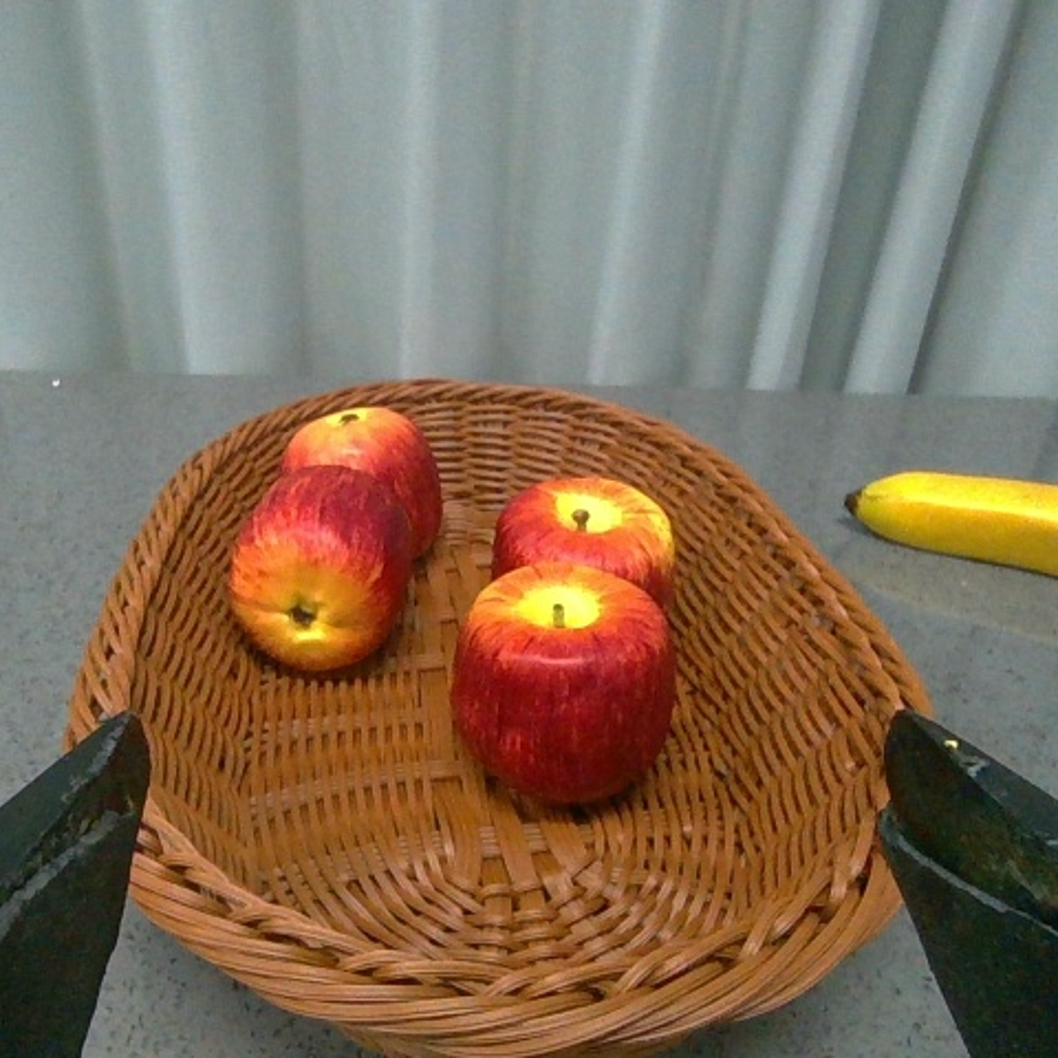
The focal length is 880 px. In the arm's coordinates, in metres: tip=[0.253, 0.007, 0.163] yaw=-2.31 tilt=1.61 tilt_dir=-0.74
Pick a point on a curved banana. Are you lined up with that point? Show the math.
Curved banana: at (1056, 530)
Where the gripper would land if lowered vertically: below the picture
Gap right in the picture ≈ 0.294 m
Gap up in the picture ≈ 0.289 m
Picture right, in the arm's axes = (cos(yaw), sin(yaw)) = (cos(-2.31), sin(-2.31)) = (-0.674, -0.739)
Picture up, in the arm's axes = (-sin(yaw), cos(yaw)) = (0.739, -0.674)
Move = gap right · picture right + gap up · picture up = 0.294 · (-0.674, -0.739) + 0.289 · (0.739, -0.674) = (0.015, -0.412) m
Goal = tip + move = (0.253, 0.007) + (0.015, -0.412) = (0.268, -0.405) m
Distance to move = √(0.015² + (-0.412)²) = 0.412 m
Lined up (within 0.02 m)? 0.412 ≥ 0.02, so no
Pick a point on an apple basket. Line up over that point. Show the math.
Apple basket: at (331, 854)
Where the gripper would land if lowered vertically: below the picture
Gap right in the picture ≈ -0.032 m
Gap up in the picture ≈ 0.103 m
Picture right, in the arm's axes = (cos(yaw), sin(yaw)) = (cos(-2.31), sin(-2.31)) = (-0.674, -0.739)
Picture up, in the arm's axes = (-sin(yaw), cos(yaw)) = (0.739, -0.674)
Move = gap right · picture right + gap up · picture up = -0.032 · (-0.674, -0.739) + 0.103 · (0.739, -0.674) = (0.098, -0.046) m
Goal = tip + move = (0.253, 0.007) + (0.098, -0.046) = (0.351, -0.039) m
Distance to move = √(0.098² + (-0.046)²) = 0.108 m
Lined up before the move (within 0.02 m)? 0.108 ≥ 0.02, so no
